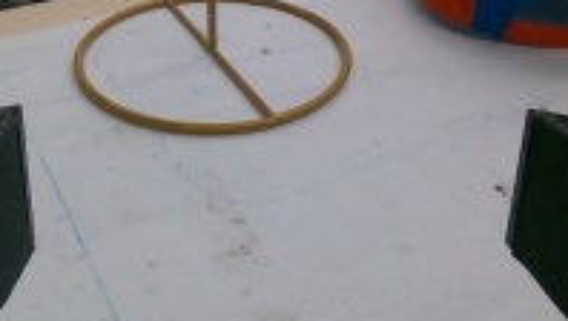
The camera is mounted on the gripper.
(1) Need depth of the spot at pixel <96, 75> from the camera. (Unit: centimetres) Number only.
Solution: 34.4
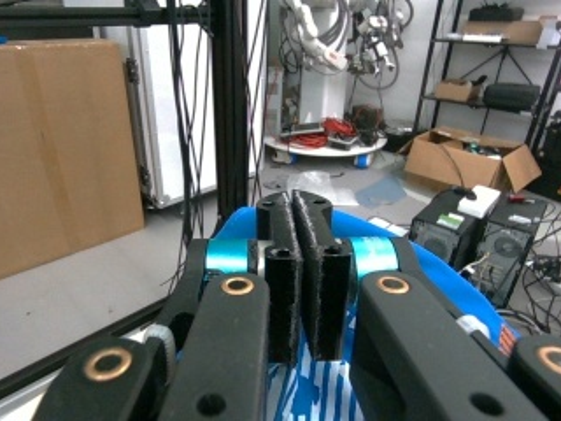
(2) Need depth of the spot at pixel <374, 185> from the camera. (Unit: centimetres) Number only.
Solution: 253.2
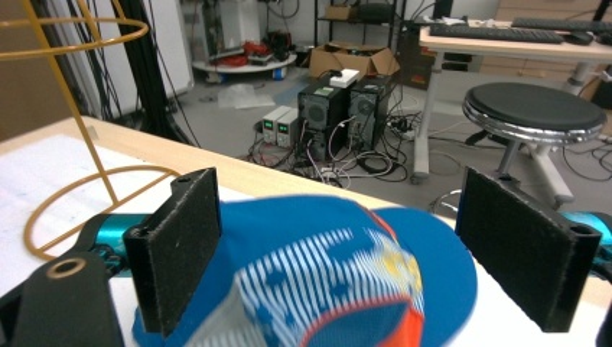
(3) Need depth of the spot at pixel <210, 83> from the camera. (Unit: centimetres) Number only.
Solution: 276.4
